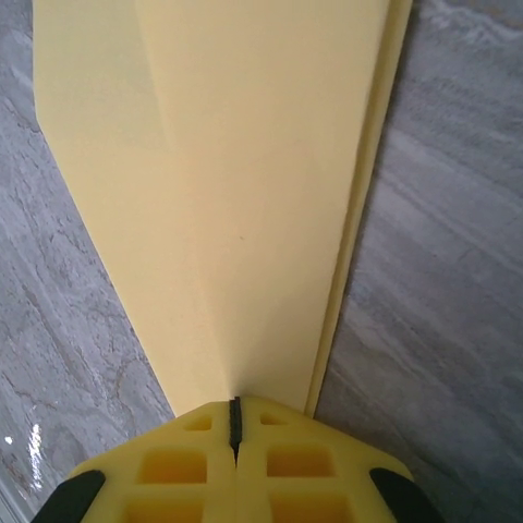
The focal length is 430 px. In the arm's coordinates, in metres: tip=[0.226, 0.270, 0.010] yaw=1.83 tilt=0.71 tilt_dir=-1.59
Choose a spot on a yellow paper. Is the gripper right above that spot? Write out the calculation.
Yellow paper: pixel (213, 125)
Going straight down, the gripper lands at: (245, 416)
Gap right in the image ~ -0.002 m
Gap up in the image ~ 0.062 m
Image right, in the arm's axes = (cos(yaw), sin(yaw)) = (cos(1.83), sin(1.83)) = (-0.256, 0.967)
Image up, in the arm's axes = (-sin(yaw), cos(yaw)) = (-0.967, -0.256)
Move = gap right * image right + gap up * image up = -0.002 * (-0.256, 0.967) + 0.062 * (-0.967, -0.256) = (-0.059, -0.018) m
Goal = tip + move = (0.226, 0.270) + (-0.059, -0.018) = (0.167, 0.252) m
Length of the move = sqrt((-0.059)**2 + (-0.018)**2) = 0.062 m
Lined up (within 0.02 m)? 0.062 >= 0.02, so no
